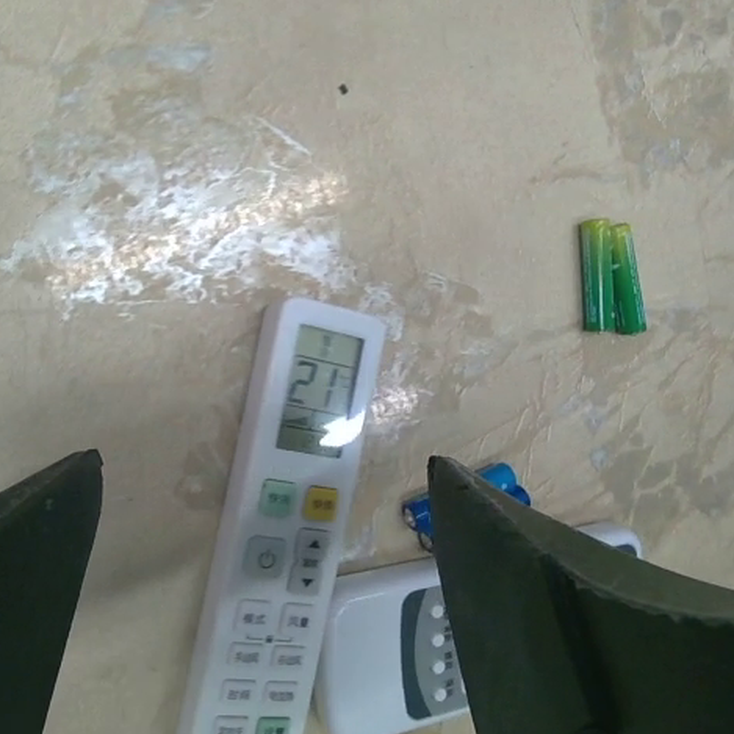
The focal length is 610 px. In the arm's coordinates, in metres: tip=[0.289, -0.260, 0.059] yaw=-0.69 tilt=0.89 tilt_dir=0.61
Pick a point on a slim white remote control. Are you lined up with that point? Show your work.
Slim white remote control: at (271, 586)
Where the gripper would land if it went straight down: (221, 445)
Offset right in the picture ≈ 0.011 m
Offset up in the picture ≈ -0.040 m
Picture right, in the arm's axes = (cos(yaw), sin(yaw)) = (cos(-0.69), sin(-0.69)) = (0.771, -0.637)
Picture up, in the arm's axes = (-sin(yaw), cos(yaw)) = (0.637, 0.771)
Move = offset right * picture right + offset up * picture up = 0.011 * (0.771, -0.637) + (-0.040) * (0.637, 0.771) = (-0.017, -0.038) m
Target = tip + move = (0.289, -0.260) + (-0.017, -0.038) = (0.272, -0.298) m
Length of the move = sqrt((-0.017)^2 + (-0.038)^2) = 0.042 m
Lined up (within 0.02 m)? 0.042 >= 0.02, so no
